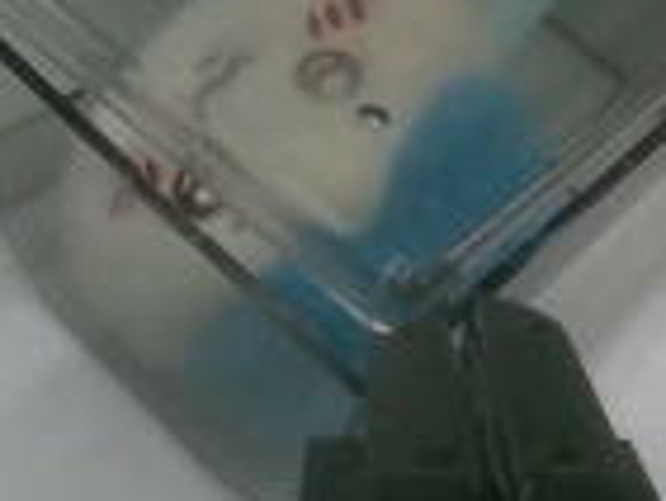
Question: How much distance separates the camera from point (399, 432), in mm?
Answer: 82 millimeters.

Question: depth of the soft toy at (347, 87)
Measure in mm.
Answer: 129 millimeters.

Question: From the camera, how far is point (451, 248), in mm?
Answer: 102 millimeters.

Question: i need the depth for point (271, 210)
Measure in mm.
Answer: 121 millimeters.

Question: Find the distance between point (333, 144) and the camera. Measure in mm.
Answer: 126 millimeters.

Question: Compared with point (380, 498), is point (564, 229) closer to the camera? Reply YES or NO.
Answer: NO.

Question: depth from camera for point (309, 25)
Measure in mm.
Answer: 133 millimeters.

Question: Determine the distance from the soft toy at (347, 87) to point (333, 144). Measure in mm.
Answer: 8 millimeters.

